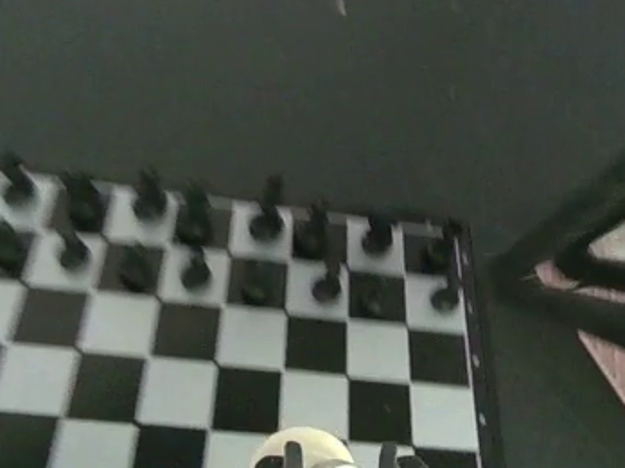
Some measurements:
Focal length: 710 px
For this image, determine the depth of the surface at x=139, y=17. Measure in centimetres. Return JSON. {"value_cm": 48.4}
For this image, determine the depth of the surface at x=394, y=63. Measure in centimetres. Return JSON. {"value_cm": 50.5}
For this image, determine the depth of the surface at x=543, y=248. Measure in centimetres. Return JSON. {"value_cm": 20.1}
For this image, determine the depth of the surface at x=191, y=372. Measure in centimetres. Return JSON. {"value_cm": 32.6}
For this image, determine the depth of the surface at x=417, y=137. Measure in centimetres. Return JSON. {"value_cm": 46.6}
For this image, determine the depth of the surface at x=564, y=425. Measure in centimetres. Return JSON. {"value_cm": 36.2}
